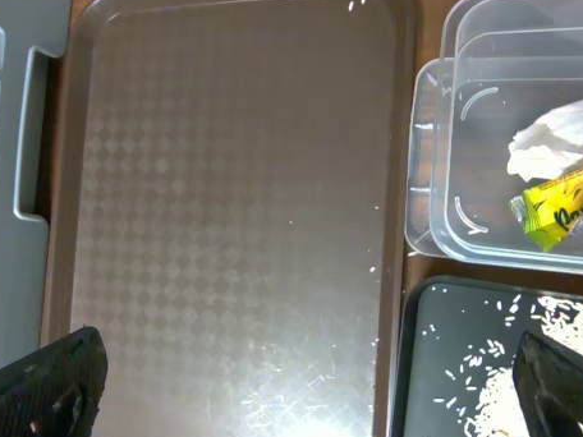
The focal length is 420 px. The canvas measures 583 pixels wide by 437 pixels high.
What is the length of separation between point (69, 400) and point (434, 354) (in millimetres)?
256

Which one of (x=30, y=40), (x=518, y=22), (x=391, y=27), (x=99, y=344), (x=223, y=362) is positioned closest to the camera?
(x=99, y=344)

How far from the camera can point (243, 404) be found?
0.327 meters

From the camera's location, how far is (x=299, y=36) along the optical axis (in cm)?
32.5

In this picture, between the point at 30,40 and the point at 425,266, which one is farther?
the point at 30,40

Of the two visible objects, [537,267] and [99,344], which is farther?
[537,267]

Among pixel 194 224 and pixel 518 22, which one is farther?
pixel 194 224

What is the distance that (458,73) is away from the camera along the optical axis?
0.285 m

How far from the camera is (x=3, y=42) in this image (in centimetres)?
34.0

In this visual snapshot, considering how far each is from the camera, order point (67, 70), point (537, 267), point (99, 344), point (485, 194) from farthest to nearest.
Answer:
point (67, 70) → point (485, 194) → point (537, 267) → point (99, 344)

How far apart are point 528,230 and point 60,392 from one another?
24.9 cm

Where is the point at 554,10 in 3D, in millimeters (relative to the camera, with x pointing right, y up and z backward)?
(129, 102, -197)

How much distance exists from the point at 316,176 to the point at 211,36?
5.98 inches

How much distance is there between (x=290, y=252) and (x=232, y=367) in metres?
0.104

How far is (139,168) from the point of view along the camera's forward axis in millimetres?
363

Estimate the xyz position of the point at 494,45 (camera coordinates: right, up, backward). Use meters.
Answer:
(0.140, 0.120, -0.280)

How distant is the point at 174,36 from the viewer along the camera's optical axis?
358 millimetres

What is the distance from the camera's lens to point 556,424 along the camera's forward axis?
0.081 metres

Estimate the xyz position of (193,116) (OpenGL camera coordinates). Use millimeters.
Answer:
(-82, 85, -350)

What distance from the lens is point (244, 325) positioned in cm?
33.0

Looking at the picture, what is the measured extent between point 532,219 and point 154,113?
303 millimetres

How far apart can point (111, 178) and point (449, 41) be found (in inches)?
11.56

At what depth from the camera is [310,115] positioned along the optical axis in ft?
1.052
